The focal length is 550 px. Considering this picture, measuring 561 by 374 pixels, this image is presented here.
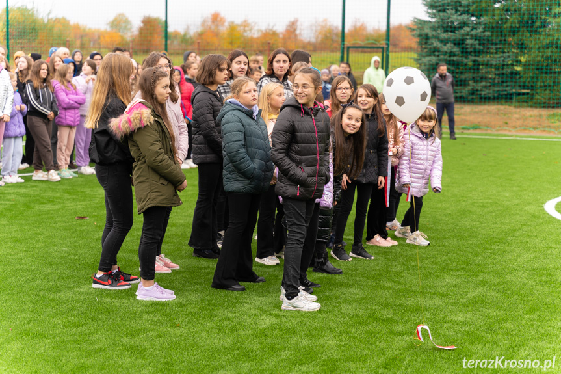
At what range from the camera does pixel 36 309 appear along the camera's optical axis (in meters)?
3.82

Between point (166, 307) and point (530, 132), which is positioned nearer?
point (166, 307)

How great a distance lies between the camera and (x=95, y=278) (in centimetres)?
430

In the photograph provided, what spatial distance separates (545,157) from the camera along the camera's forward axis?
11391 mm

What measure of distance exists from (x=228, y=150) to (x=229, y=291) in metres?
1.10

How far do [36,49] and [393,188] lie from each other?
12.3 metres

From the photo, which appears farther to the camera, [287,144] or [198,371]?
[287,144]

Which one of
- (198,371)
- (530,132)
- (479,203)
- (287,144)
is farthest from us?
(530,132)

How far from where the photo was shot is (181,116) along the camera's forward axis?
4.95 m

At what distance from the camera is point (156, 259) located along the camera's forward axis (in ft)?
16.0

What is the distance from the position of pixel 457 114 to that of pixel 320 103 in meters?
15.8

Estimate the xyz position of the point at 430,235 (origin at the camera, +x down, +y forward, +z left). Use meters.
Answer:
(0.53, 6.09, -1.65)

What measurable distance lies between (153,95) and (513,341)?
294 centimetres

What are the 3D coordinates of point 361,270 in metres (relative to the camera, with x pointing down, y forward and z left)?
(0.74, 4.89, -0.71)

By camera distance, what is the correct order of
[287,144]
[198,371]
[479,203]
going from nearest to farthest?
[198,371]
[287,144]
[479,203]

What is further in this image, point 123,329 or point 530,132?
point 530,132

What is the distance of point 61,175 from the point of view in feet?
28.8

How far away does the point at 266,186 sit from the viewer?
168 inches

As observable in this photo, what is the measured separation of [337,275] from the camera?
4.77m

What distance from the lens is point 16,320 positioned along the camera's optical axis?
3.64m

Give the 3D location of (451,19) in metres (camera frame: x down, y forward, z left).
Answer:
(-5.92, 19.58, -6.06)

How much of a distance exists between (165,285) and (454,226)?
139 inches

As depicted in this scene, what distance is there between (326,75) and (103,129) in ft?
25.5
